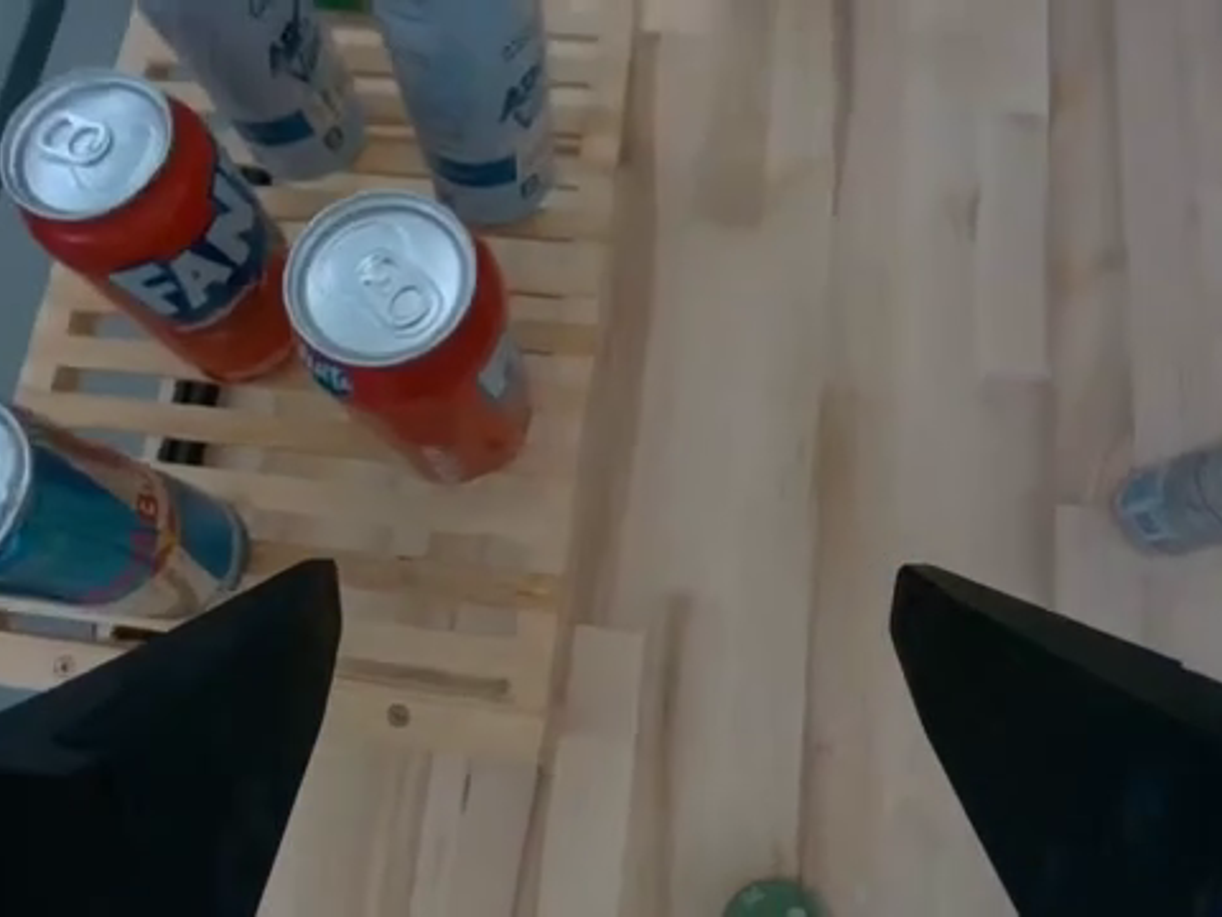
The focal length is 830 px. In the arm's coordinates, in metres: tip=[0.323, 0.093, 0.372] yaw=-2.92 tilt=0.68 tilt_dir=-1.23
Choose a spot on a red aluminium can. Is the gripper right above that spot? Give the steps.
Red aluminium can: pixel (141, 212)
Spot straight below the gripper: (652, 717)
Gap right in the picture ≈ -0.146 m
Gap up in the picture ≈ 0.135 m
Picture right, in the arm's axes = (cos(yaw), sin(yaw)) = (cos(-2.92), sin(-2.92)) = (-0.976, -0.220)
Picture up, in the arm's axes = (-sin(yaw), cos(yaw)) = (0.220, -0.976)
Move = gap right × picture right + gap up × picture up = -0.146 × (-0.976, -0.220) + 0.135 × (0.220, -0.976) = (0.172, -0.100) m
Target = tip + move = (0.323, 0.093) + (0.172, -0.100) = (0.495, -0.007) m
Distance to move = √(0.172² + (-0.100)²) = 0.199 m
Lined up (within 0.02 m)? 0.199 ≥ 0.02, so no
